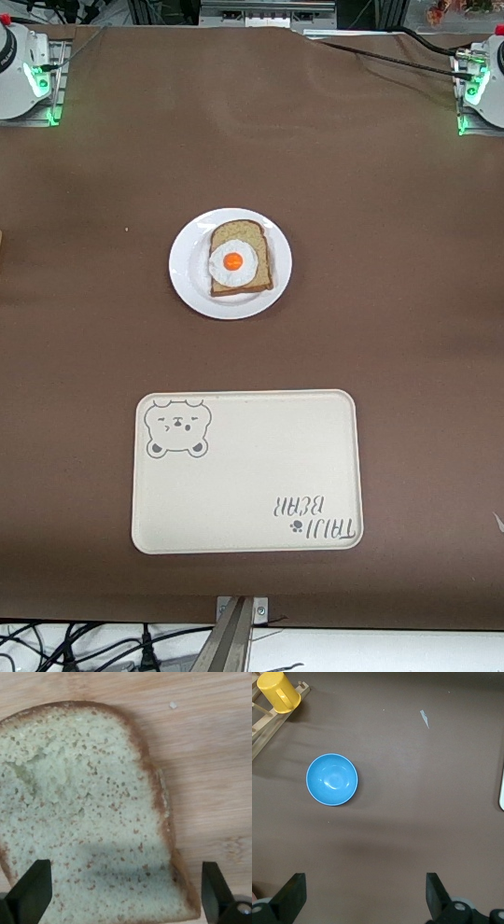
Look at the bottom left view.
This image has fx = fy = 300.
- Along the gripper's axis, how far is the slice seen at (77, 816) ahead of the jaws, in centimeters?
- 1.3 cm
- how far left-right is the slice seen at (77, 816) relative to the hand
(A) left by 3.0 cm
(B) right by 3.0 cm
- A
